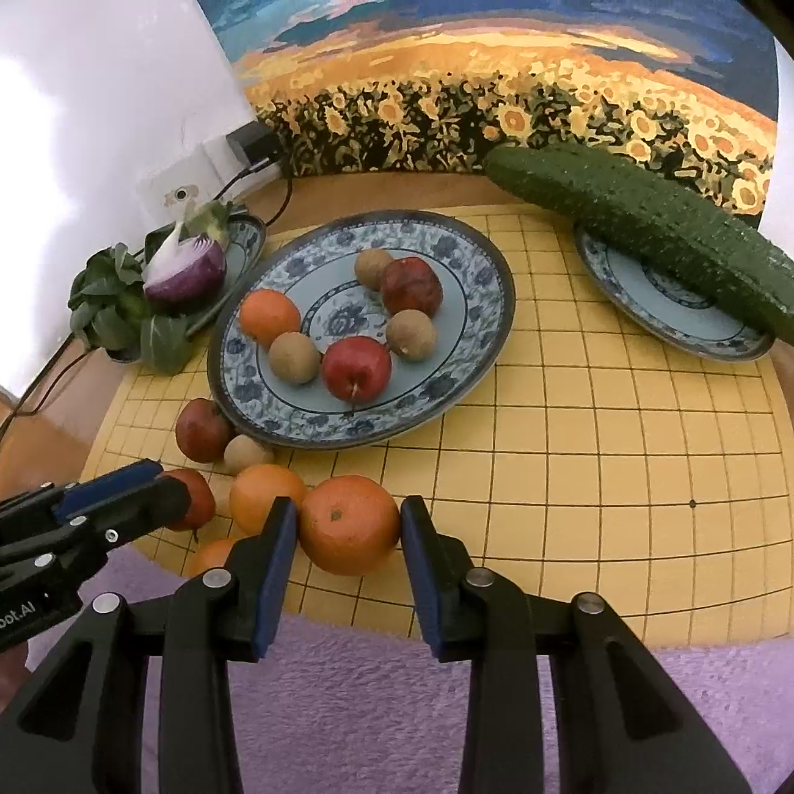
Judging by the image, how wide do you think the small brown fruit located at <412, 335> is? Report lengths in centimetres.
2.4
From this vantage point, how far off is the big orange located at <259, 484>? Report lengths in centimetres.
14.7
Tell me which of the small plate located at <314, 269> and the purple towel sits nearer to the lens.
purple towel
